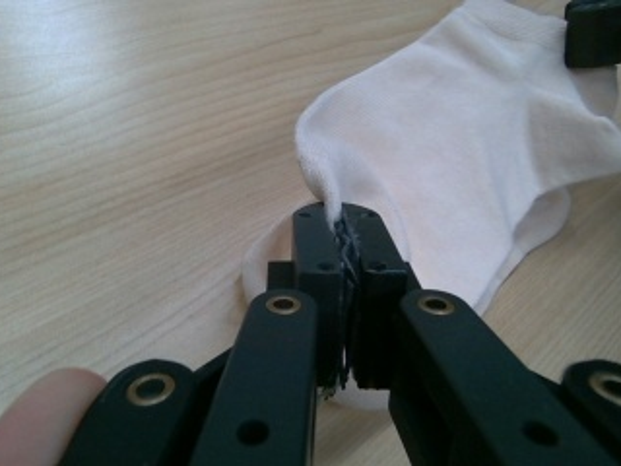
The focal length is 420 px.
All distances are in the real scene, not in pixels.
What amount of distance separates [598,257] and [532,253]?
0.042m

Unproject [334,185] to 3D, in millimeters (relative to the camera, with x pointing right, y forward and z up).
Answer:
(6, 110, 12)

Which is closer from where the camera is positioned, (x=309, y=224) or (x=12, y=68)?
(x=309, y=224)

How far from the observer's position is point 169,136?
17.9cm

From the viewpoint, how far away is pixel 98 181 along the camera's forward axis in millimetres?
157

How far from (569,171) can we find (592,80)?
4.3cm

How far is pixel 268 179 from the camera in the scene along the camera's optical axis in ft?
0.599

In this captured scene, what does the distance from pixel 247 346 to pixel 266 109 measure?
16.3 centimetres

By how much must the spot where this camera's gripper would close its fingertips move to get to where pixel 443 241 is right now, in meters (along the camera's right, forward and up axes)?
(0.040, 0.028, 0.005)

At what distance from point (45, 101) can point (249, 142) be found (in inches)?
3.39

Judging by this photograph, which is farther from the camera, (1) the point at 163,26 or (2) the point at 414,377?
(1) the point at 163,26

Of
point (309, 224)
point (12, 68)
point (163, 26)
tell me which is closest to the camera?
point (309, 224)

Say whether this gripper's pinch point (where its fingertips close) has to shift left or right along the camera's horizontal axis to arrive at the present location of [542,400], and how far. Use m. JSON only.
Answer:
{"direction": "right", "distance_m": 0.025}

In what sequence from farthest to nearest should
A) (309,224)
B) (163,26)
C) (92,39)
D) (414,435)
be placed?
(163,26)
(92,39)
(309,224)
(414,435)

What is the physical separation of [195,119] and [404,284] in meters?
0.143

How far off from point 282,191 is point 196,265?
2.02 inches

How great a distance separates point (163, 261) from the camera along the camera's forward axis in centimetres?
14.8

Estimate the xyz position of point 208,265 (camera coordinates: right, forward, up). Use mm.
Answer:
(-37, 152, -12)

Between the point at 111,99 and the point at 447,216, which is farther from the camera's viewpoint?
the point at 111,99

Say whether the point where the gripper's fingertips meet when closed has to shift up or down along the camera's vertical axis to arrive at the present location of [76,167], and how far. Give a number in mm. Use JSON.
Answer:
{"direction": "up", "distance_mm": 32}

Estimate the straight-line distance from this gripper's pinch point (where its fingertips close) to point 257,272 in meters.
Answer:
0.043

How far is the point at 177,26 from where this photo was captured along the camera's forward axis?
22.1 centimetres

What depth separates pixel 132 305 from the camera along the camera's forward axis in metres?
0.136

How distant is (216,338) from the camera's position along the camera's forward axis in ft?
0.455

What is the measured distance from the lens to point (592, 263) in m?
0.216

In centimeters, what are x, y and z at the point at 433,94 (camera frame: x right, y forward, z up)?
(4.7, 16.3, 5.3)

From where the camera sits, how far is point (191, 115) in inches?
7.45
